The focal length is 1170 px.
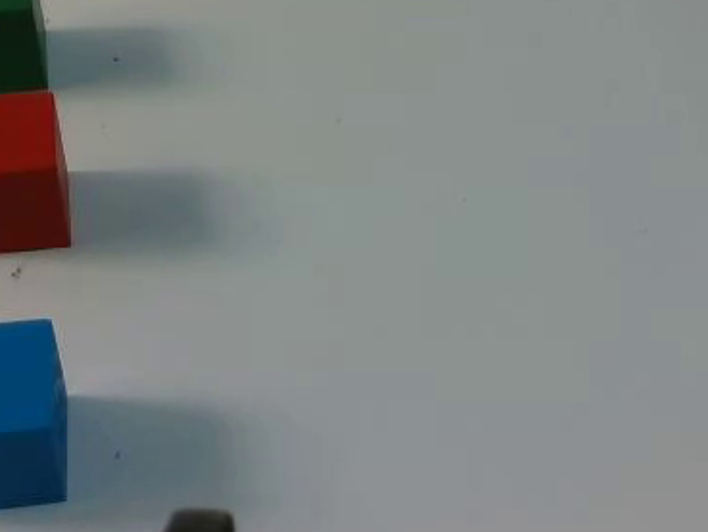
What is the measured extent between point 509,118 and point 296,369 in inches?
7.52

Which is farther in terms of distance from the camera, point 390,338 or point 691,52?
point 691,52

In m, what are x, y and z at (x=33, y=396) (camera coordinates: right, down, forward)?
(-0.111, 0.045, 0.400)

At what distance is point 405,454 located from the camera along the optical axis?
0.453 metres

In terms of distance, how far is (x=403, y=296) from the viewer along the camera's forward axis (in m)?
0.507

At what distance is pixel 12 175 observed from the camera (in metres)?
0.477

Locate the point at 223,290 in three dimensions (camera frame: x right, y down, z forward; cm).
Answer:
(-5.7, 1.1, 50.4)

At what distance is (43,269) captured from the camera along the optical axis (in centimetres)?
50.6

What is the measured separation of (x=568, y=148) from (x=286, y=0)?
0.595 feet

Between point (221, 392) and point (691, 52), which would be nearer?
point (221, 392)

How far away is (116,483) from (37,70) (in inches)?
9.22

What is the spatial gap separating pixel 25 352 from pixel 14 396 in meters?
0.020

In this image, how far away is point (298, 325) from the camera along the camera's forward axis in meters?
0.493

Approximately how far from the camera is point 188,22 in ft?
2.067

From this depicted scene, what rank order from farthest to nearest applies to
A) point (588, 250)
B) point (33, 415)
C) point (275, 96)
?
point (275, 96) > point (588, 250) > point (33, 415)

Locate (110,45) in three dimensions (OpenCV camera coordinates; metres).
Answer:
(-0.129, -0.117, 0.614)

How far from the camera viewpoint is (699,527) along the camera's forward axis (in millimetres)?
439

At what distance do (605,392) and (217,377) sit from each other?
15.6 centimetres

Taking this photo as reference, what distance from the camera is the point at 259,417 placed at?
0.460m

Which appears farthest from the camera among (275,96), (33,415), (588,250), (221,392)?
(275,96)

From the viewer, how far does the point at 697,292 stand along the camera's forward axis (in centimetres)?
51.8

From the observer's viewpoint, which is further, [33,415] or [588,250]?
[588,250]

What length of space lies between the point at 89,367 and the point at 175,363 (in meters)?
0.035
